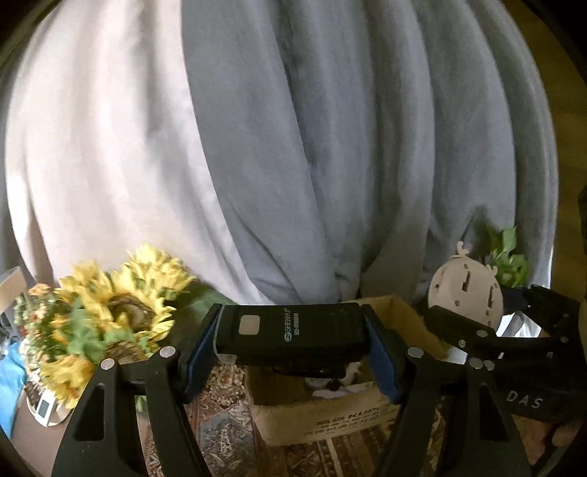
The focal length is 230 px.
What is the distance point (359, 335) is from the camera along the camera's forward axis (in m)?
0.087

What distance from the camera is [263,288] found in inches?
16.64

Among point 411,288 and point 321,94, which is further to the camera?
point 411,288

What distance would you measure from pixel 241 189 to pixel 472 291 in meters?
0.277

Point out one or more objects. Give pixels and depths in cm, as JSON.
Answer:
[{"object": "black rectangular flashlight", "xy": [289, 332], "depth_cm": 9.1}, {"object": "sunflower bouquet", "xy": [106, 315], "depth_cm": 15.0}, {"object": "open cardboard box", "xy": [330, 410], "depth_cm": 18.2}, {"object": "white gadget", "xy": [464, 291], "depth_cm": 11.0}]

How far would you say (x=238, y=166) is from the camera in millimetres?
263

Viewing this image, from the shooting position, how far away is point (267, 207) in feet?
0.910

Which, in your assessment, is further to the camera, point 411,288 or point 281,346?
point 411,288

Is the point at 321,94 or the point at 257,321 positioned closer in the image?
the point at 257,321

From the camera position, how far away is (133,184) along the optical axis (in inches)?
9.32

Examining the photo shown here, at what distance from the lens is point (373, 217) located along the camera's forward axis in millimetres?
338

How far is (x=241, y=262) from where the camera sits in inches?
15.62

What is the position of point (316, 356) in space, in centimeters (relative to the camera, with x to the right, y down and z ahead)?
(1.1, 4.4, 8.6)

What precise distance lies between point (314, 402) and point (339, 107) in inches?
12.59

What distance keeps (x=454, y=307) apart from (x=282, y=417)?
18.1cm

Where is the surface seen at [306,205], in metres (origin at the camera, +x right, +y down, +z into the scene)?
(0.020, -0.053, 0.268)

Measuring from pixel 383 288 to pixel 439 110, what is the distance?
322 mm

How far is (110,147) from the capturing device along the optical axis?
8.41 inches
